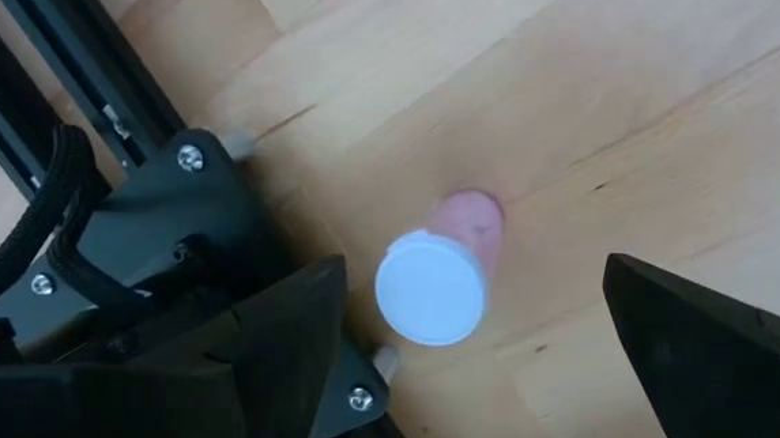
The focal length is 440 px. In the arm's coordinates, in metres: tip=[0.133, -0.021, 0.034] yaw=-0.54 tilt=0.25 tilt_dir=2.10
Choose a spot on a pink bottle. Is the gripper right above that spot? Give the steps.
Pink bottle: pixel (443, 275)
Where the gripper would land: (472, 276)
Offset right in the image ~ -0.006 m
Offset up in the image ~ 0.004 m
Image right, in the arm's axes = (cos(yaw), sin(yaw)) = (cos(-0.54), sin(-0.54)) = (0.858, -0.514)
Image up, in the arm's axes = (-sin(yaw), cos(yaw)) = (0.514, 0.858)
Move = offset right * image right + offset up * image up = -0.006 * (0.858, -0.514) + 0.004 * (0.514, 0.858) = (-0.003, 0.007) m
Target = tip + move = (0.133, -0.021) + (-0.003, 0.007) = (0.130, -0.014) m
Distance to move = sqrt((-0.003)**2 + 0.007**2) = 0.008 m
Lined up (within 0.02 m)? 0.008 < 0.02, so yes
